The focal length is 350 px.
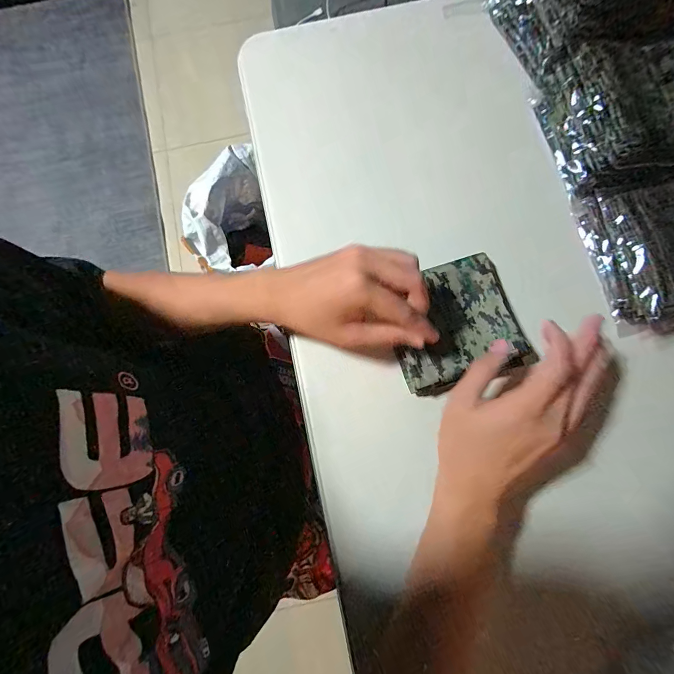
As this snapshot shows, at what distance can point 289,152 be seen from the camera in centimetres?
44.1

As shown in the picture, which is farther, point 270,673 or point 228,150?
point 228,150

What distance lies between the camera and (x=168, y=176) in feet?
4.180

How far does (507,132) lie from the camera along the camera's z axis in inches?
15.86

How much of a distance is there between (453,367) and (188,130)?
187.2cm

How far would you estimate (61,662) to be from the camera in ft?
0.563

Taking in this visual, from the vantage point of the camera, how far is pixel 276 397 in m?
0.508

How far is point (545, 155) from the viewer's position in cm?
39.4

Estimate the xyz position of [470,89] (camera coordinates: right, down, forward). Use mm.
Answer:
(154, -285, 407)

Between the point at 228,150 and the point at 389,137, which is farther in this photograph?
the point at 228,150

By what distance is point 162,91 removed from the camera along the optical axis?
1.602 m

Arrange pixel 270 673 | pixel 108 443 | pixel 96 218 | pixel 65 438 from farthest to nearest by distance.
pixel 96 218 > pixel 270 673 > pixel 108 443 > pixel 65 438

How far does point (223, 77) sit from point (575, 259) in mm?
1883

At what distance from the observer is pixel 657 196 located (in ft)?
1.090

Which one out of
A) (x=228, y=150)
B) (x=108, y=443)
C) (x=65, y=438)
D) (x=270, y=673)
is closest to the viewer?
(x=65, y=438)

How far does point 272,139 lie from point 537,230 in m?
0.331

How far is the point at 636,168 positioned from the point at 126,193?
1.408 m

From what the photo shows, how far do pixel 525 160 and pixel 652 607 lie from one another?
453 millimetres

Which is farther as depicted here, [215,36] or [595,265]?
[215,36]

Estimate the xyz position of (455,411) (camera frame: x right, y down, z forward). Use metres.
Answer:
(0.099, 0.062, 0.294)

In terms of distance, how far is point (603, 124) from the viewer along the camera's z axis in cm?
32.6

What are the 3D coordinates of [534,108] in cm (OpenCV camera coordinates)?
(22.1, -25.6, 39.5)

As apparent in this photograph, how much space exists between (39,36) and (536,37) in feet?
6.074
